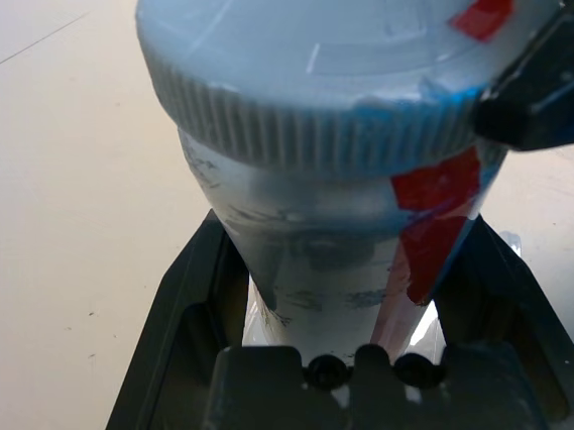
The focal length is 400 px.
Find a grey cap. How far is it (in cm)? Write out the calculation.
Pixel: (322, 59)
Edge pixels: (146, 60), (511, 60)
Size in pixels = 511 − 146 = 365 px
Real size ≈ 4.8 cm
Distance = focal length × real size / size in pixels = 400 × 4.8 / 365 = 5.3 cm
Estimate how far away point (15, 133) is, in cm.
27.9
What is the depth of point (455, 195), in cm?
6.2
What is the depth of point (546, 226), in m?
0.241
